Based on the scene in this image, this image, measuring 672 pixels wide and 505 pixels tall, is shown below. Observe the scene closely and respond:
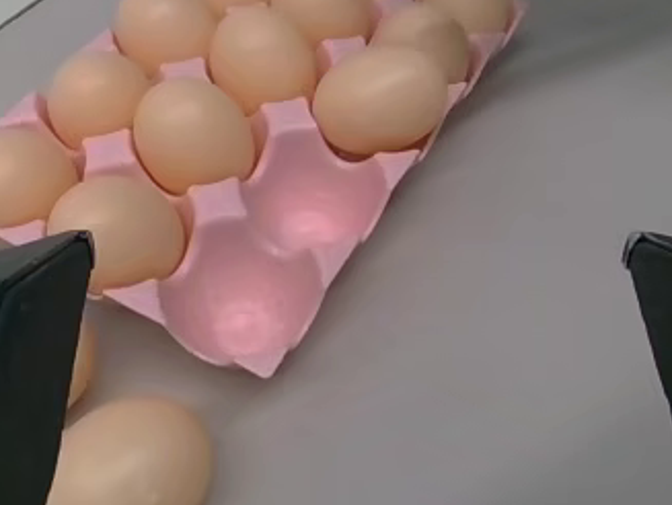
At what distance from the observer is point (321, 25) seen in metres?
0.311

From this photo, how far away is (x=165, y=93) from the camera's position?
0.265 meters

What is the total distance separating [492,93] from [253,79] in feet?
0.388

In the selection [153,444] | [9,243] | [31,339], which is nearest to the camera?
[31,339]

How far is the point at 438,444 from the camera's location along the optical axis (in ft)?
0.793

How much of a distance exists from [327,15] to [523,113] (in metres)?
0.095

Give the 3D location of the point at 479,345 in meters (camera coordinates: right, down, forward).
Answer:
(0.046, 0.030, 0.267)

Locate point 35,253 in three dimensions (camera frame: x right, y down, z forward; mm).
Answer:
(-33, 0, 87)

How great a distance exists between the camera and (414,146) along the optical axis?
0.940 feet

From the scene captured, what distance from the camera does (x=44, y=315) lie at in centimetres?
8.2

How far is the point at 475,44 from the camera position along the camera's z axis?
1.062 ft

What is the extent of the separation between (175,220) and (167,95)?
4.4 cm

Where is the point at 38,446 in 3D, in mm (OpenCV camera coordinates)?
(-30, 20, 80)

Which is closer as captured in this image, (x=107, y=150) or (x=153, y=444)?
(x=153, y=444)

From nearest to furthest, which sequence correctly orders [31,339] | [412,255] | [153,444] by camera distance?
[31,339], [153,444], [412,255]

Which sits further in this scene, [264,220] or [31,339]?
[264,220]

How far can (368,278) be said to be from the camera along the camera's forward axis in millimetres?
284

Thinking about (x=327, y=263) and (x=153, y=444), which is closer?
(x=153, y=444)

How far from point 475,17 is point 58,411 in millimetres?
285

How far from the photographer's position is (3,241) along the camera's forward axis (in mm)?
248

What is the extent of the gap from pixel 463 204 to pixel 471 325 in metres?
0.057

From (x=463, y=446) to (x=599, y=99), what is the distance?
183mm

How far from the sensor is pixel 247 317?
0.262m
